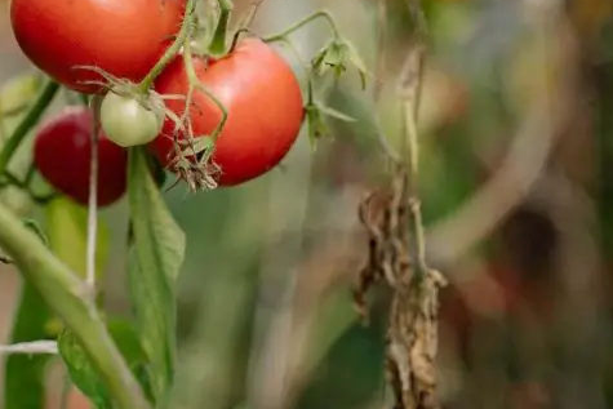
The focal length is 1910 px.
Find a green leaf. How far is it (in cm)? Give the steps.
Location: (155, 274)
Edge pixels: (142, 152), (160, 408)
Size in pixels = √((160 − 142)² + (408 − 152)²) = 257 px
True size ≈ 9.3 cm
Depth = focal length × true size ÷ size in pixels = 1910 × 9.3 ÷ 257 = 69.1 cm
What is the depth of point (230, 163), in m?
0.678
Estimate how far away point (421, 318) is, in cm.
76.3
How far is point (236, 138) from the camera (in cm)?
67.1
